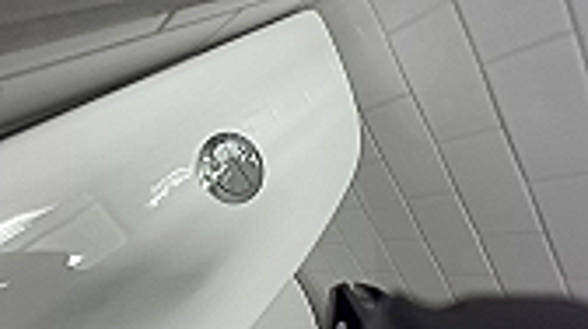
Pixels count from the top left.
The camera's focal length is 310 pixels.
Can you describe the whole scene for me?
A glossy white toilet cistern lid with a round, shiny metal button fills much of the view, seen at a tilt. Pale rectangular tiles surround it, and a dark object pokes in at the bottom right.
Let me know the depth of the flush button @ 229,166. (in centimetres) Tell me briefly.
25.6 cm.
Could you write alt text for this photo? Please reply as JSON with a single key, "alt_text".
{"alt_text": "Tilted view of a glossy white toilet cistern with a round chrome flush button, beside pale tiles, with a dark object at the lower right."}
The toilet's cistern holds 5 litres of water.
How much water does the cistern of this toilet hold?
The cistern holds 5 litres of water.
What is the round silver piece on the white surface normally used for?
It is normally pressed to flush a toilet.
